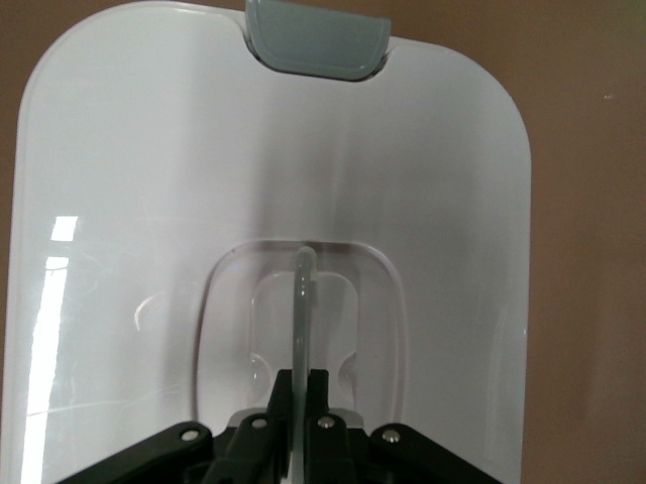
The picture puts the spot at (80, 41) at a depth of 6 inches.
Looking through the camera, the spot at (242, 208) is about 7 inches away.
The camera is separated from the spot at (167, 174) by 7 inches.
The spot at (407, 127) appears at a camera distance of 7 inches.
The spot at (590, 204) and the spot at (80, 41) sit about 17 inches from each other.
The spot at (590, 204) is at a depth of 15 inches.
Seen from the camera, the spot at (454, 330) lies at a depth of 7 inches.
The z-distance from the camera to the spot at (513, 467) is 8 inches.
